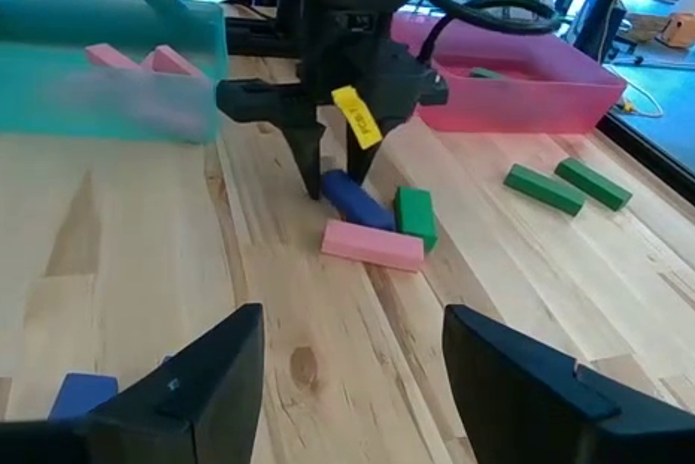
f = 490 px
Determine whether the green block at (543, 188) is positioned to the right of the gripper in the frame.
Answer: yes
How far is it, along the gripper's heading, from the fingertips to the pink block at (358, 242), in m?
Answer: 0.238 m
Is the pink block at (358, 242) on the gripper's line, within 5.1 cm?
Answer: no
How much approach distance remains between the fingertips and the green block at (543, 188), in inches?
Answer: 14.0 in
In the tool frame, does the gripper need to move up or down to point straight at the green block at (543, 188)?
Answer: down
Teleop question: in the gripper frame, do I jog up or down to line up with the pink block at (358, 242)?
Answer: down
